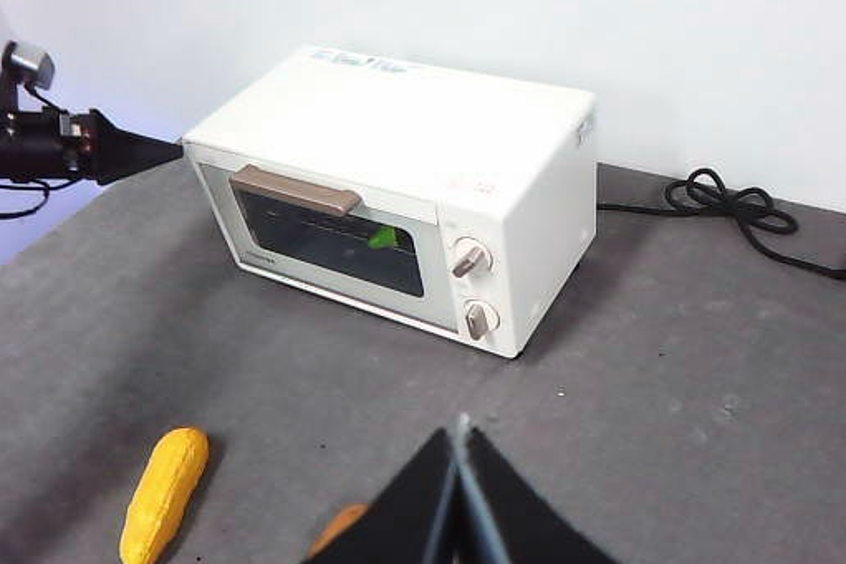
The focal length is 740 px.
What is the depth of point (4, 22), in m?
1.39
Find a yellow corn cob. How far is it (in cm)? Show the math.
Pixel: (173, 470)
Endpoints: (136, 488), (184, 509)
Apparent size = √((184 − 136)² + (509 − 488)²) = 52 px
Physical size ≈ 4.5 cm
Distance = focal length × physical size ÷ apparent size = 740 × 4.5 ÷ 52 = 64.0 cm
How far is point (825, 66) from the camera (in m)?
0.75
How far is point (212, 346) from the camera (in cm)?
80.8
